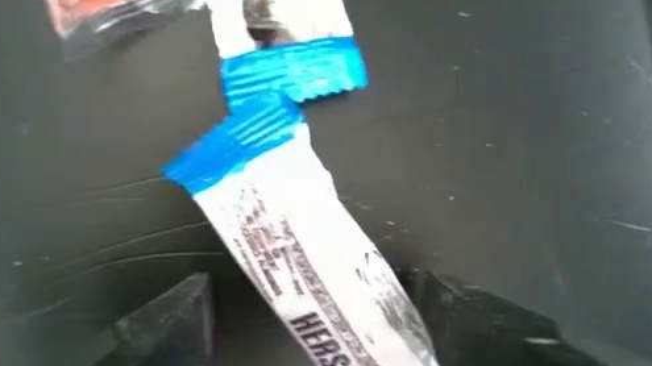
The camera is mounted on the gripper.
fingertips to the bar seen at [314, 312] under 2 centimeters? Yes.
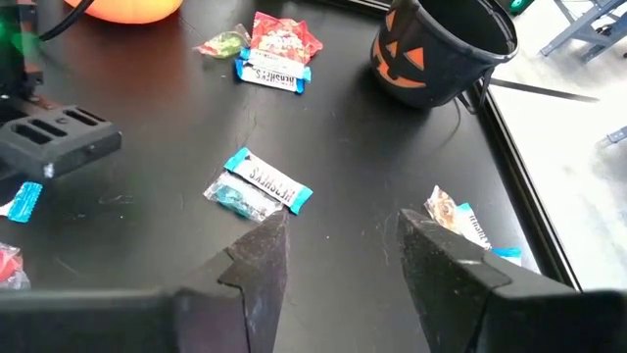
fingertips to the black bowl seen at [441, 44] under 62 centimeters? Yes.
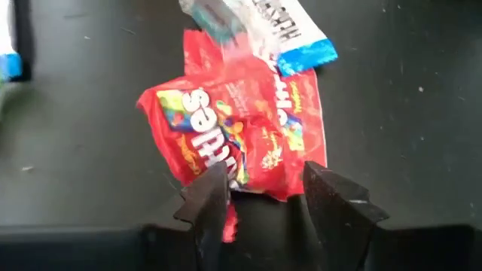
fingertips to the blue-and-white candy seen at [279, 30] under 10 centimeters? Yes.
